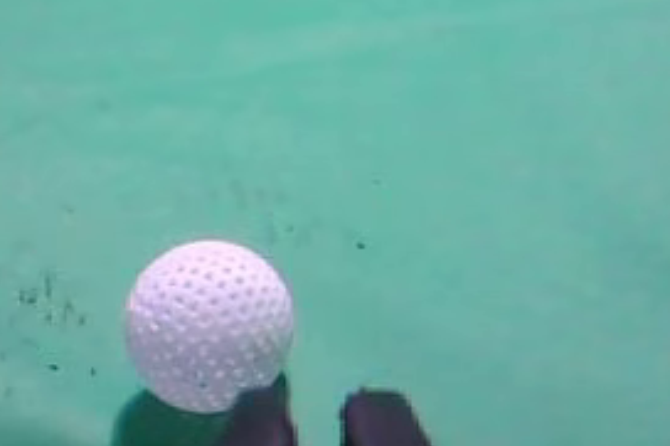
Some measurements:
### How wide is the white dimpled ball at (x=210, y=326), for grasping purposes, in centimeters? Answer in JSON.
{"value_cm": 3.8}

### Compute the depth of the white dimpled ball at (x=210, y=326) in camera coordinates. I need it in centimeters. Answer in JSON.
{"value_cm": 26.5}

